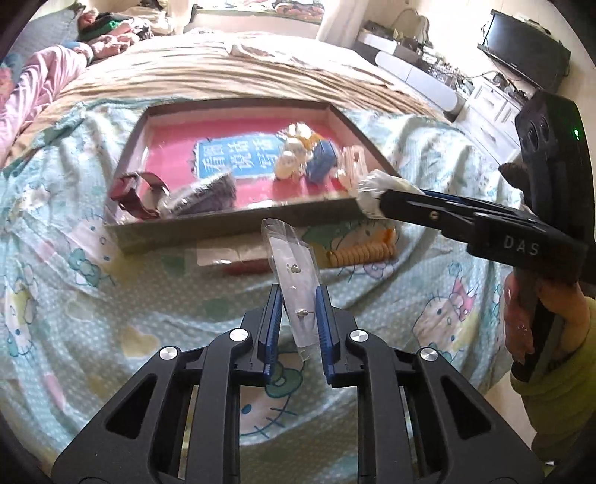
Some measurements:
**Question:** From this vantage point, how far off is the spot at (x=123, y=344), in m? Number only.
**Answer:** 0.112

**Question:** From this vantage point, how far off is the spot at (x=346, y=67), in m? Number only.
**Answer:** 0.736

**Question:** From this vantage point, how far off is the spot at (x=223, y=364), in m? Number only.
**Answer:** 0.062

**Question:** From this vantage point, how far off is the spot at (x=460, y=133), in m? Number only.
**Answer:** 0.609

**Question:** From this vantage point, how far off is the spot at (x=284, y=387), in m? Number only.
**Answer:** 0.129

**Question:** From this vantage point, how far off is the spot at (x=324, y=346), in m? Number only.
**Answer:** 0.080

